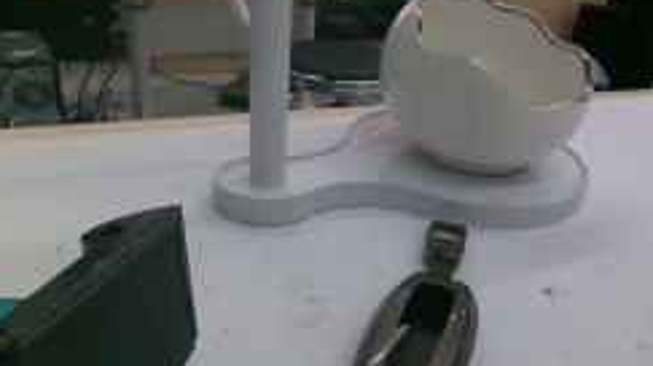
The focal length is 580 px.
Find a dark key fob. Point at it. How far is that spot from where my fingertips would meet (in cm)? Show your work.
Where the fingertips would meet: at (464, 232), depth ≈ 11.2 cm
Dark key fob: at (417, 345), depth ≈ 21.9 cm
Ahead = object depth - fingertip depth = 21.9 - 11.2 = 10.7 cm
Right of the fingertips ≈ -0.7 cm
Down from the fingertips ≈ 4.9 cm
Straight-line distance = sqrt(ahead^2 + right^2 + down^2) = sqrt(10.7^2 + (-0.7)^2 + 4.9^2) = 11.8 cm
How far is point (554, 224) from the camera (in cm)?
35.5
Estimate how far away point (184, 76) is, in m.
2.39
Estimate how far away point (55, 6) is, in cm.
237.5
